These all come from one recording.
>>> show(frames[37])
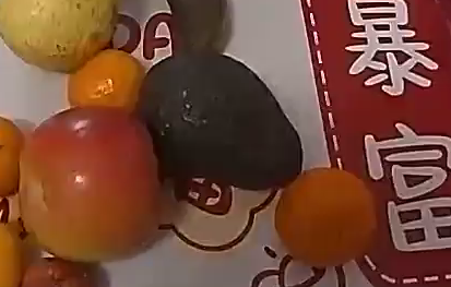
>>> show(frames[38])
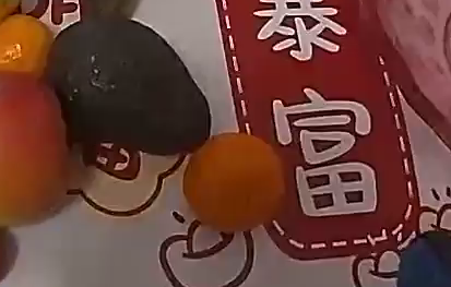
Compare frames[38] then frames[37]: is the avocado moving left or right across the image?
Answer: right
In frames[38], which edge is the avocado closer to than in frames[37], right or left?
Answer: left
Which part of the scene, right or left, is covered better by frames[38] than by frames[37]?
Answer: right
